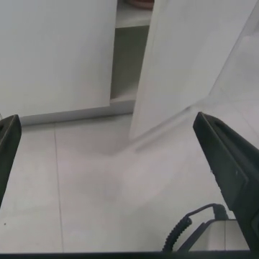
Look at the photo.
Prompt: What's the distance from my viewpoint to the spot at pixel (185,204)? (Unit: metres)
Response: 0.799 metres

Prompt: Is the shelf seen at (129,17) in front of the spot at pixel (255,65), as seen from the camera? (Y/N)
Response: Y

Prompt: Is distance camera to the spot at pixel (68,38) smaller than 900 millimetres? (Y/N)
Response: Y

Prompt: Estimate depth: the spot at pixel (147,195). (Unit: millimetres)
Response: 794 millimetres

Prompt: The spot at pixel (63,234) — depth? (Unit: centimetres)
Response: 67.2 centimetres

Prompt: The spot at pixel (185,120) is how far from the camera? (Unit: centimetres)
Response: 103.2 centimetres

